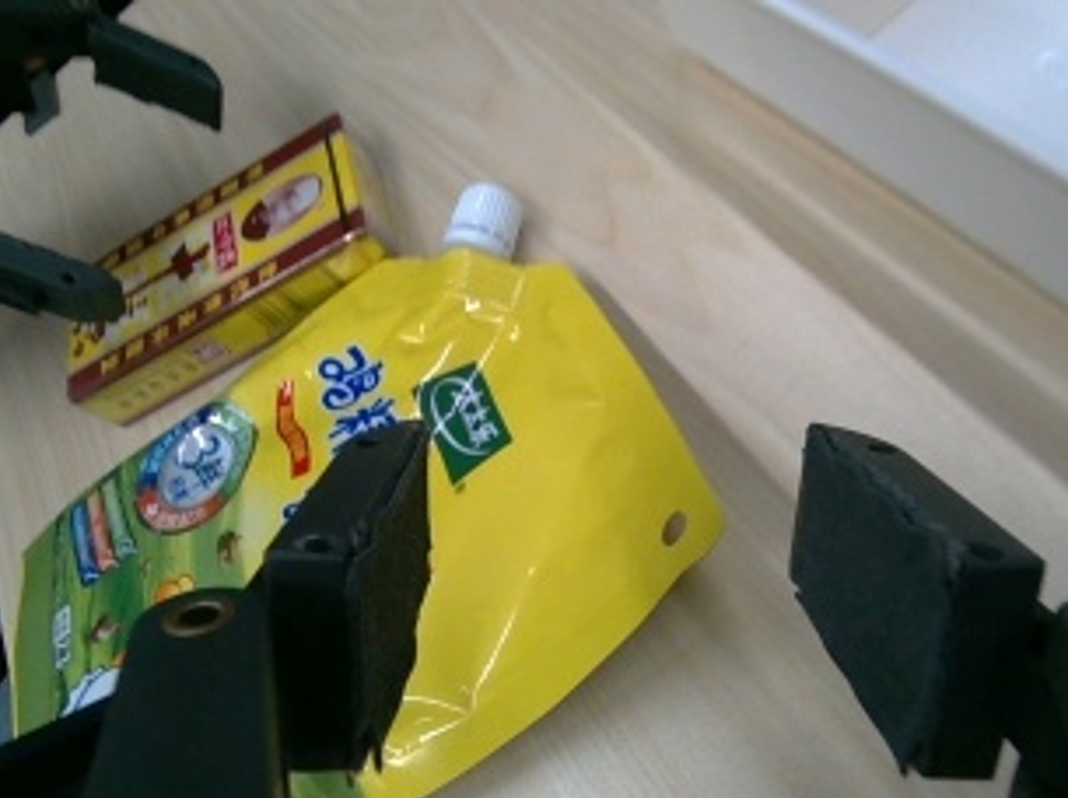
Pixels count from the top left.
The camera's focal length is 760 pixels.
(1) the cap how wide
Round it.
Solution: 2 cm
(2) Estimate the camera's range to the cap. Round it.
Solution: 21 cm
